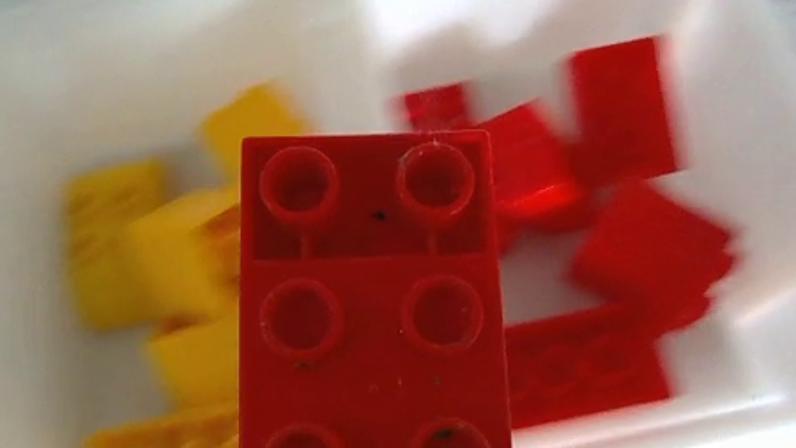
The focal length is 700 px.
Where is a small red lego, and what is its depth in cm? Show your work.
Pixel: (653, 254)
Edges: (596, 221), (709, 291)
Span in the image = √((709 - 596)² + (291 - 221)²) = 133 px
Real span ≈ 3.9 cm
Depth = focal length × real span / span in the image = 700 × 3.9 / 133 = 20.5 cm
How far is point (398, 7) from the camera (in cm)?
23.0
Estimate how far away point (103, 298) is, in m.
0.240
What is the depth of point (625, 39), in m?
0.255
